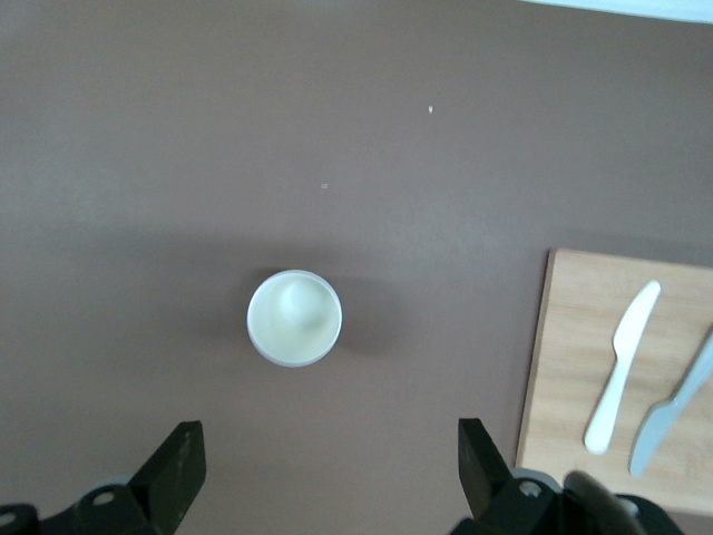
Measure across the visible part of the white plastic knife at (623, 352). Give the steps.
True span ≈ 17.1 cm
Edge pixels: (590, 452), (647, 283)
Apparent span = √((647 - 590)² + (452 - 283)²) = 178 px
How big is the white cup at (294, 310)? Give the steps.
True span ≈ 7.7 cm
Edge pixels: (294, 270), (294, 366)
Apparent span = 366 - 270 = 96 px
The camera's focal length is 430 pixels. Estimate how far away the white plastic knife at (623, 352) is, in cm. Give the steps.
Depth = focal length · true span / apparent span = 430 · 17.1 / 178 = 41.3 cm
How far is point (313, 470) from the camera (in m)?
0.433
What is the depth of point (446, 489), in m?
0.432
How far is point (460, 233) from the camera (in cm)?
42.0
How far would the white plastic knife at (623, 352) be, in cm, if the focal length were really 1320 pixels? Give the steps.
Depth = focal length · true span / apparent span = 1320 · 17.1 / 178 = 126.8 cm
